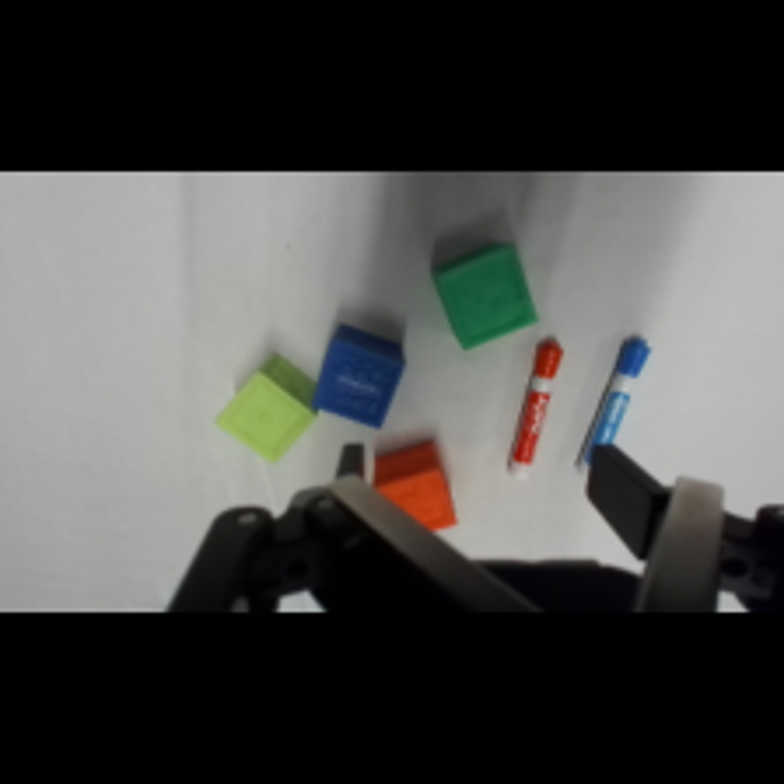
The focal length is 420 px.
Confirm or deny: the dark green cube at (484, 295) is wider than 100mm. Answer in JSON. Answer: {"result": false}
